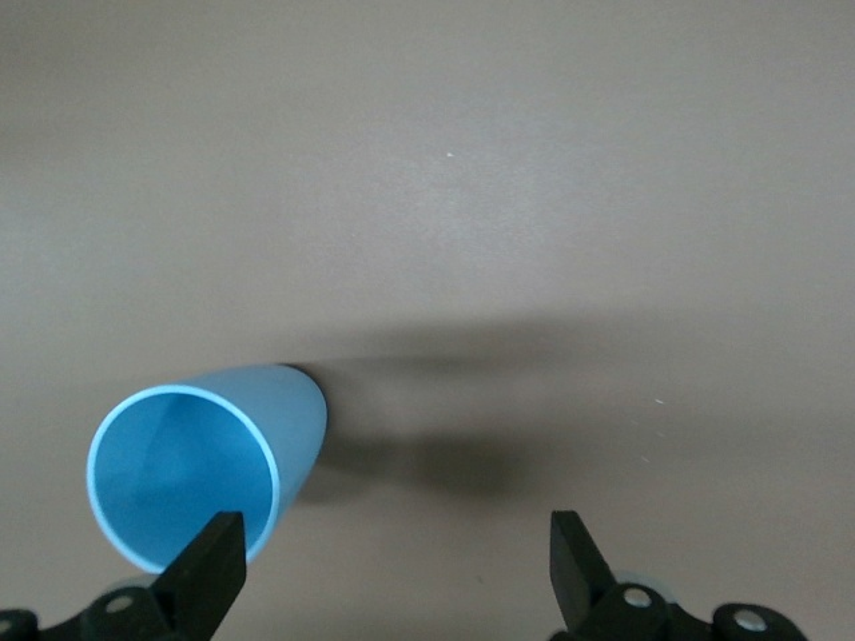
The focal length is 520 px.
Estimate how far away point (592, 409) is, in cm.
28.8
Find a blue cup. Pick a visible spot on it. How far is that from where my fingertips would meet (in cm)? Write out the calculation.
Where the fingertips would meet: at (399, 521), depth ~ 16.4 cm
Blue cup: at (194, 448), depth ~ 26.9 cm
Forward = object depth - fingertip depth = 26.9 - 16.4 = 10.5 cm
Right of the fingertips ~ -11.4 cm
Down from the fingertips ~ 0.1 cm
Distance = sqrt(forward**2 + right**2 + down**2) = sqrt(10.5**2 + (-11.4)**2 + 0.1**2) = 15.5 cm
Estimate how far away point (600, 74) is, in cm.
26.0
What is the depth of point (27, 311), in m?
0.31
